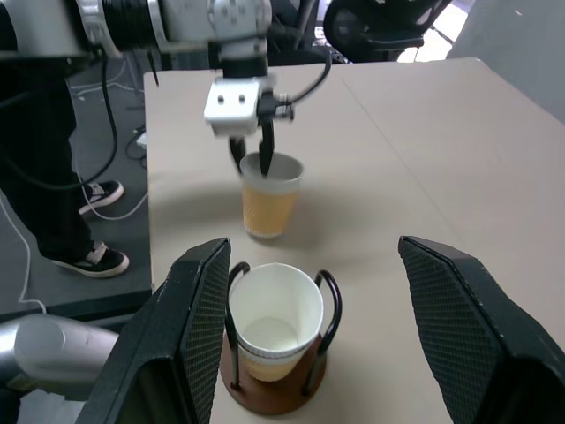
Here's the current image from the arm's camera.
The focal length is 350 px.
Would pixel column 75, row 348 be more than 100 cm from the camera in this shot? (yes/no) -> No
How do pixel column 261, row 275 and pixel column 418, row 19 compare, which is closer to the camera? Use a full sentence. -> Looking at pixel column 261, row 275 and pixel column 418, row 19, what sits nearer the lens is pixel column 261, row 275.
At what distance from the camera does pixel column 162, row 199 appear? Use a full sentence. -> Along the camera's viewing axis, pixel column 162, row 199 is 46.2 cm out.
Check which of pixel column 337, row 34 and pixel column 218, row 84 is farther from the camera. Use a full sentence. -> Comparing how far pixel column 337, row 34 and pixel column 218, row 84 are from the camera, the farther is pixel column 337, row 34.
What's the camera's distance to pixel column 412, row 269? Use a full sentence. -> In camera coordinates, pixel column 412, row 269 has a depth of 9.7 cm.
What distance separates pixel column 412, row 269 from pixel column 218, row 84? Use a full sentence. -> The distance from pixel column 412, row 269 to pixel column 218, row 84 is 26.2 cm.
